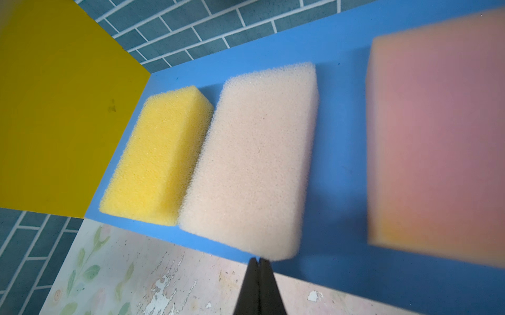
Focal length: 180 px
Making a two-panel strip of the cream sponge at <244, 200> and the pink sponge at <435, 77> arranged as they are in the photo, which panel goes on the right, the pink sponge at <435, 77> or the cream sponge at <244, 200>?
The pink sponge.
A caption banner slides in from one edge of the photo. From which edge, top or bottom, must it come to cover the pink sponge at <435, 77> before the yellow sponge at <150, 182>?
Top.
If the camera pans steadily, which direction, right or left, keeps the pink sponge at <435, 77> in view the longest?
Right.
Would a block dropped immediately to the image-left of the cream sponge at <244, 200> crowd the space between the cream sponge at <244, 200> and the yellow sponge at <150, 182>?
Yes.
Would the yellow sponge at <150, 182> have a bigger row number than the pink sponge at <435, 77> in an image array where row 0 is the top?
Yes.
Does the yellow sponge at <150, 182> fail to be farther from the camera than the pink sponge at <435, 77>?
No.
